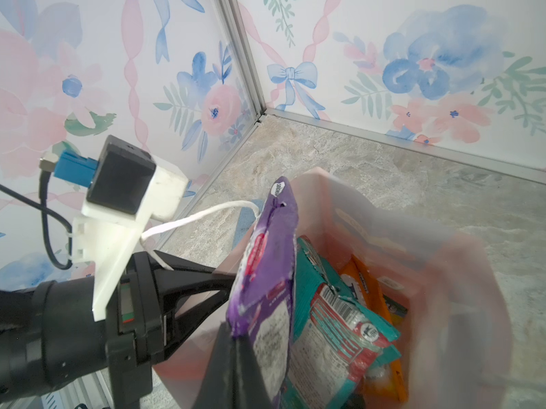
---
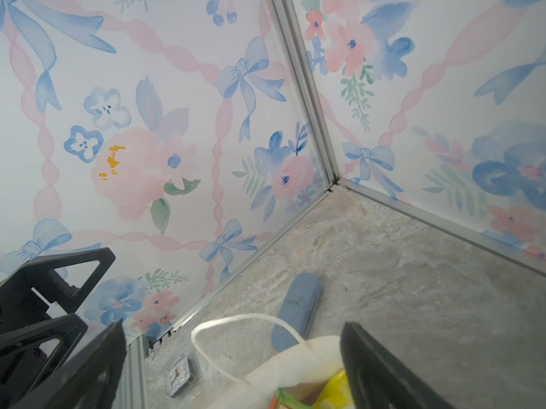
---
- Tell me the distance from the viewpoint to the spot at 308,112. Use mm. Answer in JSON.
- {"result_mm": 621}
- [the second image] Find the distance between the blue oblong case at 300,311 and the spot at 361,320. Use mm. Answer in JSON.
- {"result_mm": 109}
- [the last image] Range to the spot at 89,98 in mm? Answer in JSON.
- {"result_mm": 352}
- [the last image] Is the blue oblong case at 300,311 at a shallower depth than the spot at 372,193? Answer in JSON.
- {"result": true}
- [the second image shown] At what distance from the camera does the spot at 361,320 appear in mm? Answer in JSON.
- {"result_mm": 457}
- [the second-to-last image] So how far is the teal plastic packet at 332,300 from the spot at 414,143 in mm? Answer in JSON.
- {"result_mm": 447}
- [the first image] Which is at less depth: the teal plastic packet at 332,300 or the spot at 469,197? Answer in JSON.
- {"result": "teal plastic packet at 332,300"}
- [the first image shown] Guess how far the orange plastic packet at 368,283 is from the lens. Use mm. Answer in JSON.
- {"result_mm": 281}
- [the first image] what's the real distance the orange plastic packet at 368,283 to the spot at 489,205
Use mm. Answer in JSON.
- {"result_mm": 289}
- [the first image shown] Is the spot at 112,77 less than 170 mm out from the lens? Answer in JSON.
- {"result": false}
